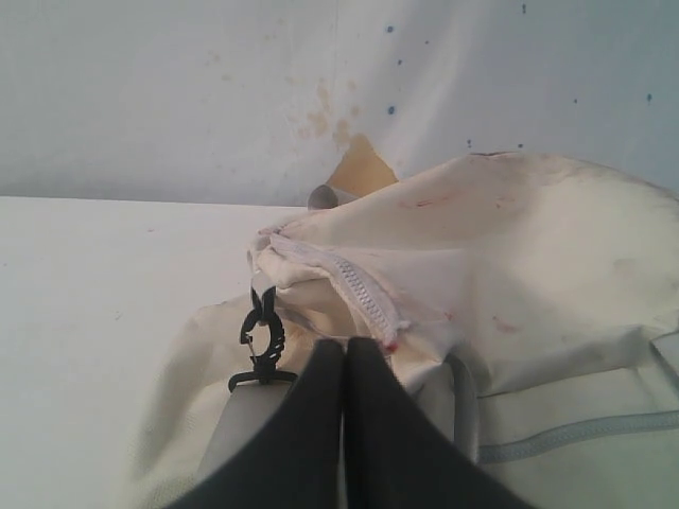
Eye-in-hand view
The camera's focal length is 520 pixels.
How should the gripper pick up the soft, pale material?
Pinch a raised fold gently.
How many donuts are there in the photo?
There are no donuts in the photo.
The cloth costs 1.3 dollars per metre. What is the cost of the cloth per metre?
1.3 dollars per metre
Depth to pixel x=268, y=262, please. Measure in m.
0.366 m.
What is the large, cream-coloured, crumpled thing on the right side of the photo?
It looks like a piece of cream fabric, perhaps a bag or a garment.
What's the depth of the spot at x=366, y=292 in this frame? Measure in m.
0.280 m.
